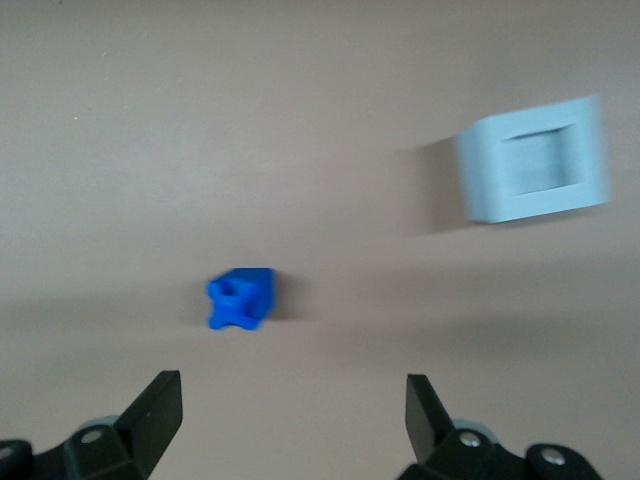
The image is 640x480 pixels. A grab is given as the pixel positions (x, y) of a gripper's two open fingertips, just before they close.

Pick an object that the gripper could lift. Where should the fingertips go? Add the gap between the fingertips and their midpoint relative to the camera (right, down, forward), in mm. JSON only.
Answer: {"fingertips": [[198, 297], [282, 302]], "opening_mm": 82, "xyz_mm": [-81, 57, 370]}

